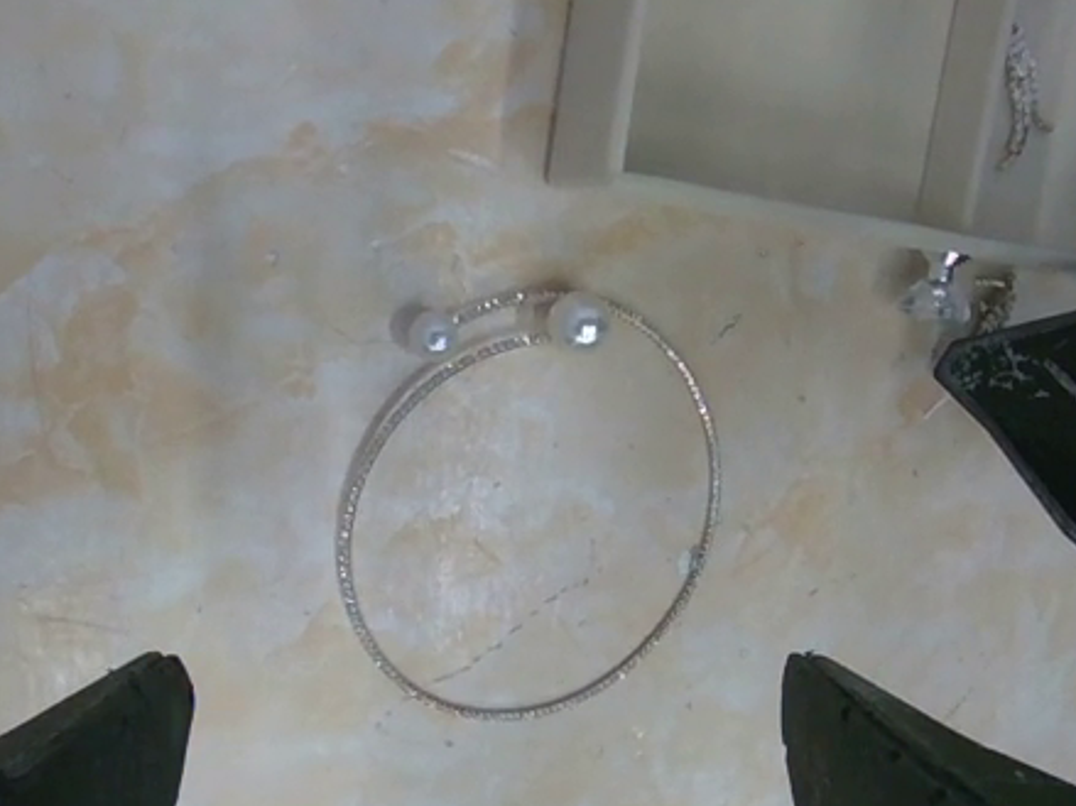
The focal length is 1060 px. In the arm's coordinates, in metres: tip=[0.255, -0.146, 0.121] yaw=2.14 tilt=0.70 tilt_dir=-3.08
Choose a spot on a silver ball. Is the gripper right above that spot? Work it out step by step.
Silver ball: pixel (579, 319)
Spot straight below the gripper: (299, 499)
Error right in the picture ≈ 0.066 m
Error up in the picture ≈ 0.040 m
Picture right, in the arm's axes = (cos(yaw), sin(yaw)) = (cos(2.14), sin(2.14)) = (-0.539, 0.842)
Picture up, in the arm's axes = (-sin(yaw), cos(yaw)) = (-0.842, -0.539)
Move = error right × picture right + error up × picture up = 0.066 × (-0.539, 0.842) + 0.040 × (-0.842, -0.539) = (-0.069, 0.034) m
New position = tip + move = (0.255, -0.146) + (-0.069, 0.034) = (0.186, -0.112) m
Length of the move = √((-0.069)² + 0.034²) = 0.077 m
Lined up (within 0.02 m)? 0.077 ≥ 0.02, so no
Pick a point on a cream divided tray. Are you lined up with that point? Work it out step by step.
Cream divided tray: pixel (788, 82)
Spot straight below the gripper: (299, 499)
Error right in the picture ≈ 0.127 m
Error up in the picture ≈ 0.097 m
Picture right, in the arm's axes = (cos(yaw), sin(yaw)) = (cos(2.14), sin(2.14)) = (-0.539, 0.842)
Picture up, in the arm's axes = (-sin(yaw), cos(yaw)) = (-0.842, -0.539)
Move = error right × picture right + error up × picture up = 0.127 × (-0.539, 0.842) + 0.097 × (-0.842, -0.539) = (-0.150, 0.055) m
New position = tip + move = (0.255, -0.146) + (-0.150, 0.055) = (0.105, -0.091) m
Length of the move = √((-0.150)² + 0.055²) = 0.160 m
Lined up (within 0.02 m)? 0.160 ≥ 0.02, so no
